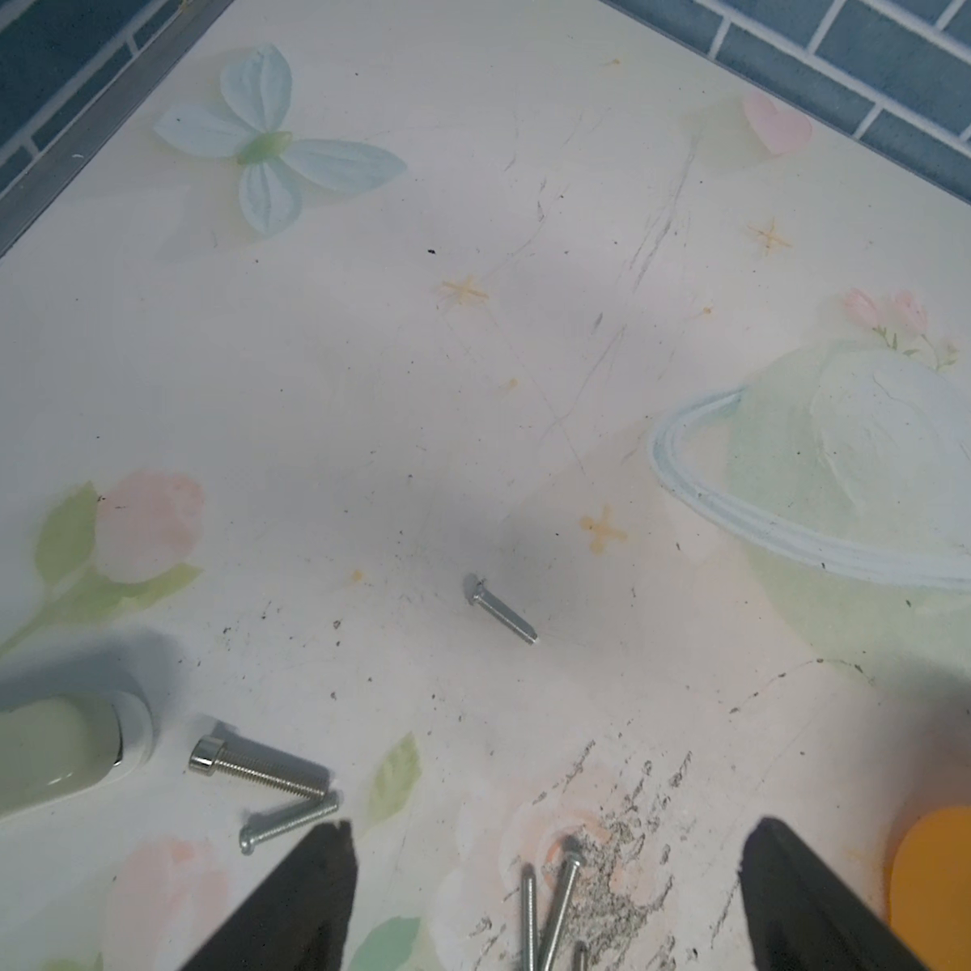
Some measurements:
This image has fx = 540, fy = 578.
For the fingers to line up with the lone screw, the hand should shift two centimetres left.
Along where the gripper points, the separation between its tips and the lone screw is thirteen centimetres.
